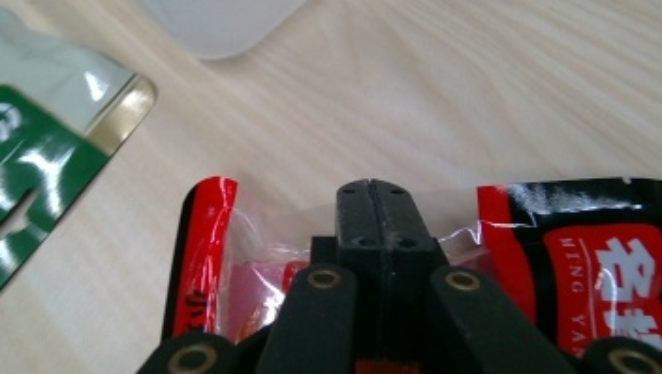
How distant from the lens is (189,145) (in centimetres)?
14.4

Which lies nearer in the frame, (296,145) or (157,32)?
(296,145)

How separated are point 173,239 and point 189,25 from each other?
2.72 inches

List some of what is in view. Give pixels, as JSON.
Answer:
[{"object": "clear plastic tray", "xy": [220, 4]}]

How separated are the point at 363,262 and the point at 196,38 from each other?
0.341 feet

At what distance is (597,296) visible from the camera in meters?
0.087

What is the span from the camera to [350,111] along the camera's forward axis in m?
0.143

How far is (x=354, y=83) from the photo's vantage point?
0.146 m

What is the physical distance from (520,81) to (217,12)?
0.103 metres

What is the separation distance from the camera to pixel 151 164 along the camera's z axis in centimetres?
14.3

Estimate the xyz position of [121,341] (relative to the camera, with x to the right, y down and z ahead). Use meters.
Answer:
(-0.064, 0.047, 0.124)

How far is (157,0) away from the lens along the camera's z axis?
11.8 cm

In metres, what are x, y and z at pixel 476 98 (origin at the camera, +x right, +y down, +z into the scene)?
(0.050, -0.030, 0.140)

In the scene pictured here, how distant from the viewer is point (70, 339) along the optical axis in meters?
0.125

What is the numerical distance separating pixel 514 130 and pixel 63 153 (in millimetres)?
155

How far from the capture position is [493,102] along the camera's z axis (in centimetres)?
13.9
